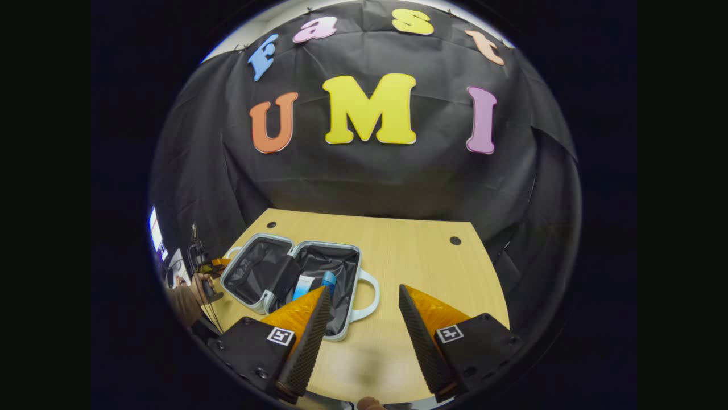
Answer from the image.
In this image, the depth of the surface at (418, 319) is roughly 9cm.
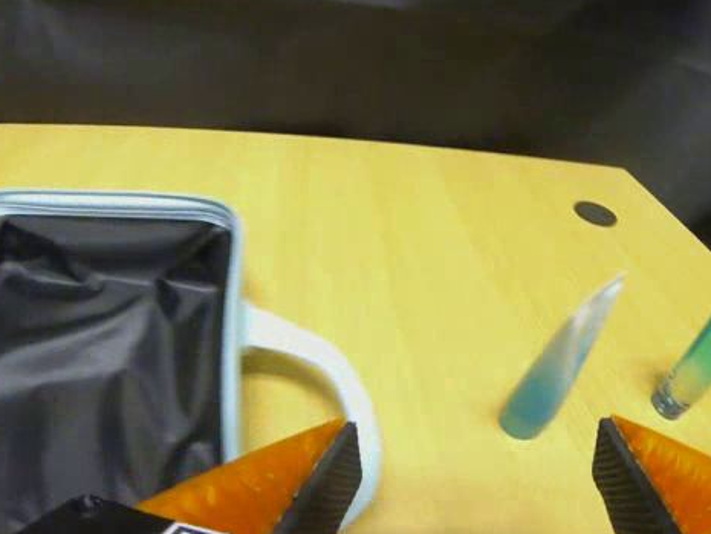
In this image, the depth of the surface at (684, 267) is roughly 43cm.
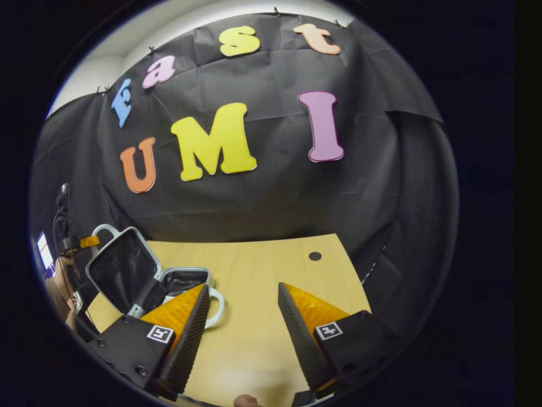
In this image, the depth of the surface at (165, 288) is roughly 52cm.
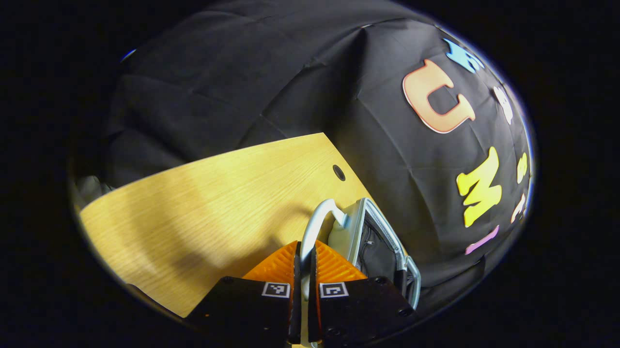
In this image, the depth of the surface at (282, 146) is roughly 25cm.
